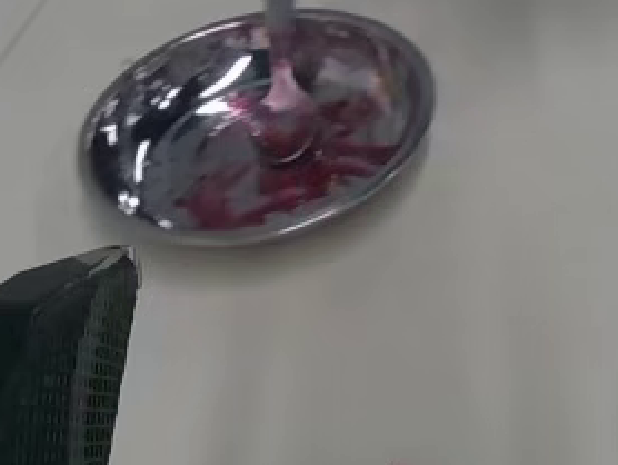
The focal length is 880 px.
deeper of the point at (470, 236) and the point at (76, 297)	The point at (470, 236)
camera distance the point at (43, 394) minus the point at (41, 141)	-31.9 cm
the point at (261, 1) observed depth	44.4 cm
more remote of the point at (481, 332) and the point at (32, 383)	The point at (481, 332)
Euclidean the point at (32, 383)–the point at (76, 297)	1.1 cm
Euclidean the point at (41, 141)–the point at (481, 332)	21.9 cm
